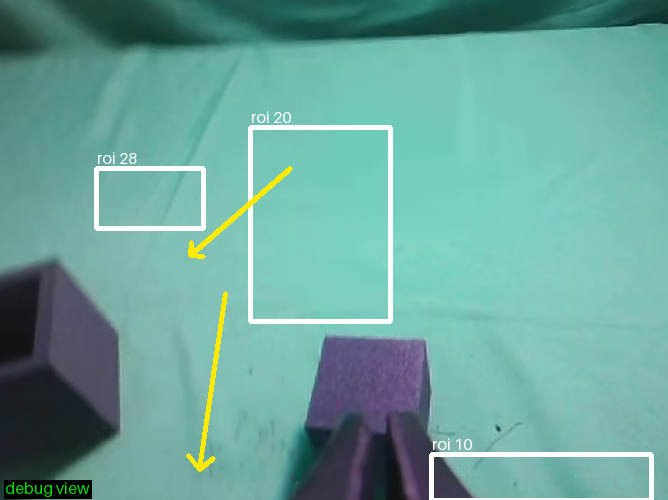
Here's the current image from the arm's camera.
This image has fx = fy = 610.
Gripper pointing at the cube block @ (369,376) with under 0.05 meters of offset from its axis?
No.
